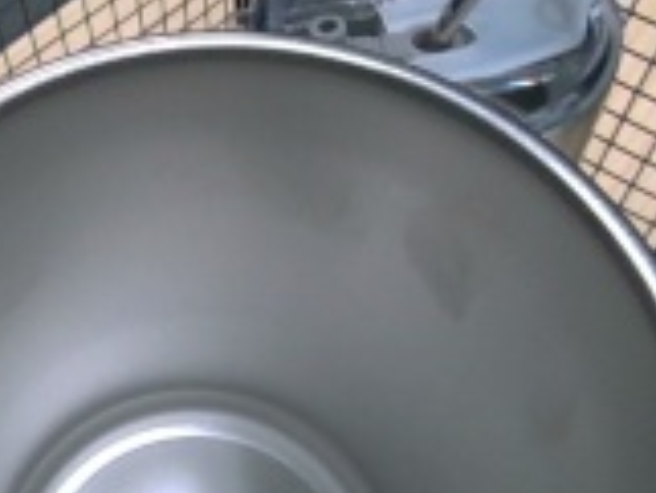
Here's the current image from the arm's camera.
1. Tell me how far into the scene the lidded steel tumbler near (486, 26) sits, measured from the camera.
In camera coordinates, the lidded steel tumbler near (486, 26) has a depth of 22.7 cm.
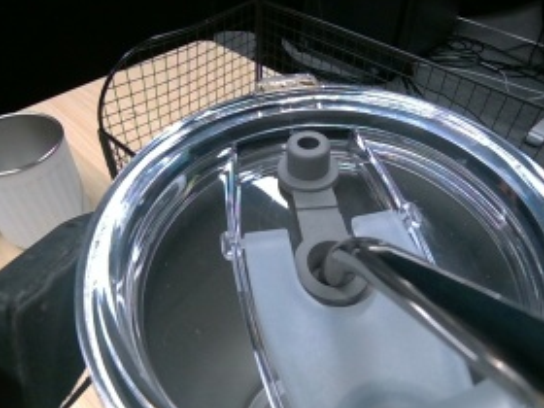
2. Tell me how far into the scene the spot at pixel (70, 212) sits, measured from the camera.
In camera coordinates, the spot at pixel (70, 212) has a depth of 39.3 cm.
